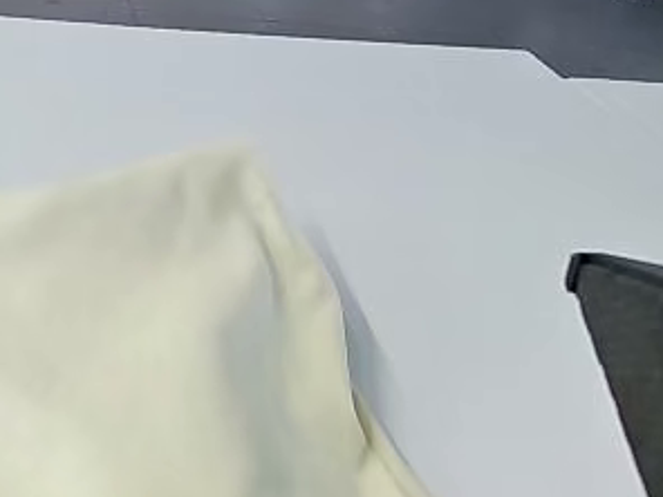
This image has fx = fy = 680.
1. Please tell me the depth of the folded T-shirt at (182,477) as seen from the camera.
Around 209 mm
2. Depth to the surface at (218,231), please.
Around 304 mm
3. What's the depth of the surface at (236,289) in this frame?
Around 279 mm
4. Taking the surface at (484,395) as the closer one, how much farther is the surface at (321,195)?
Around 77 mm
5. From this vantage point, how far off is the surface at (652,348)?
Around 85 mm
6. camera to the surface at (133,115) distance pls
Around 355 mm
